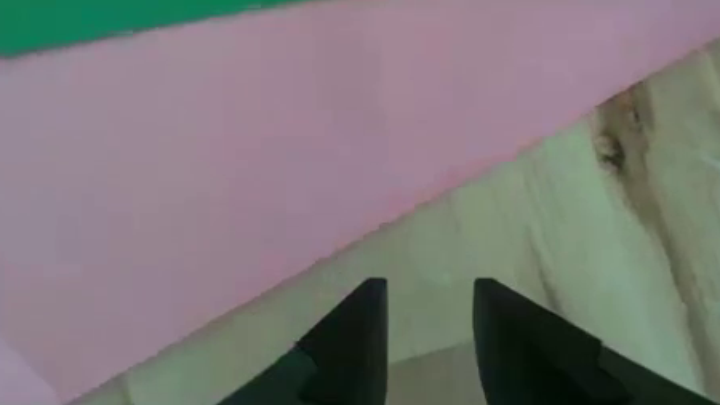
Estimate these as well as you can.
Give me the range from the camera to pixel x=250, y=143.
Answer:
13.5 cm.
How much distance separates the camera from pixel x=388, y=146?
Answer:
13.3 cm.
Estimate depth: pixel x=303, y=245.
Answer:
13.2 cm.
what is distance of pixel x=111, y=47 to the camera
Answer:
14.1 cm.
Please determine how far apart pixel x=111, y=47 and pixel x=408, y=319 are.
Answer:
10.5 cm.
